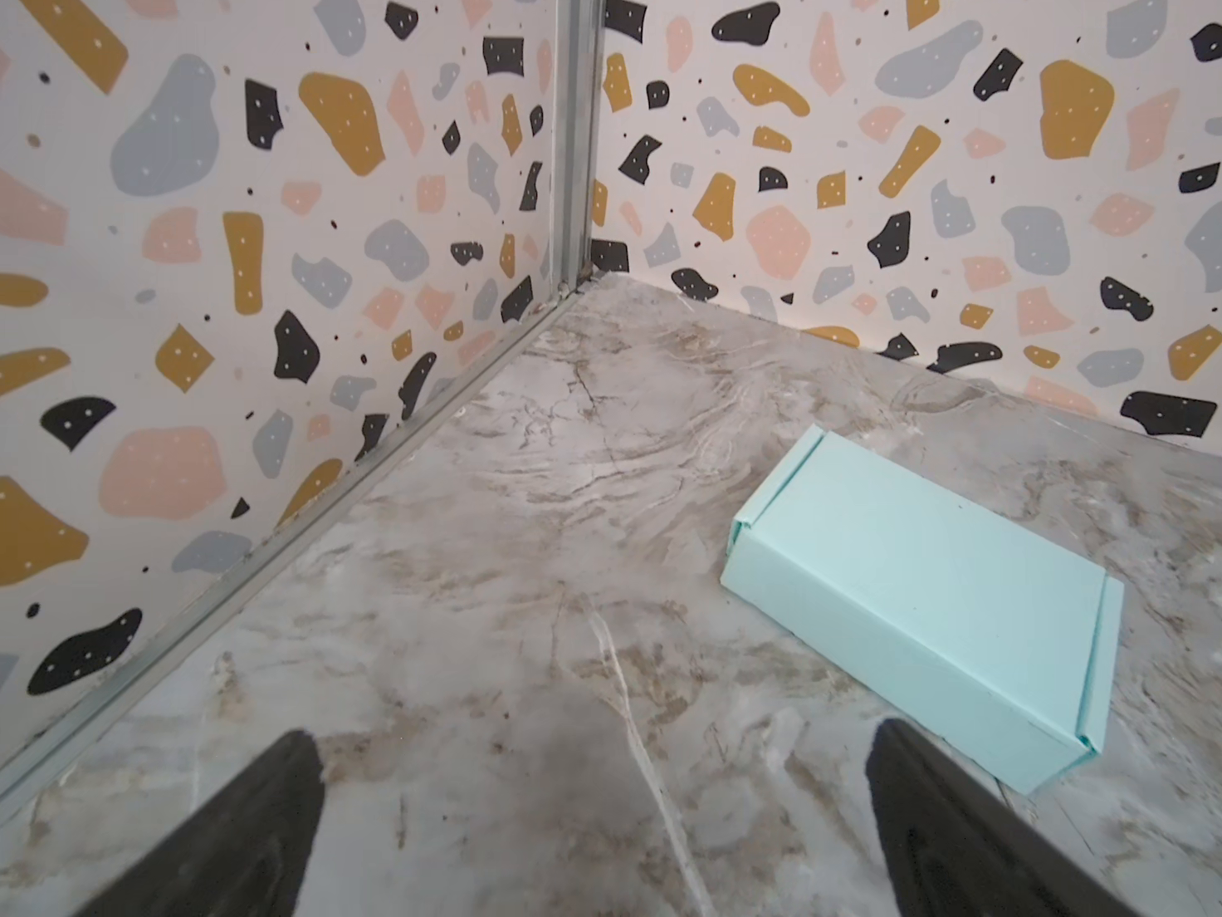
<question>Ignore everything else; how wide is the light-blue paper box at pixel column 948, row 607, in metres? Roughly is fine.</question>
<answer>I'd estimate 0.11 metres.</answer>
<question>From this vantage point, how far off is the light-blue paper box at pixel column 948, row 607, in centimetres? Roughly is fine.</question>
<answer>Its depth is about 25 centimetres.</answer>
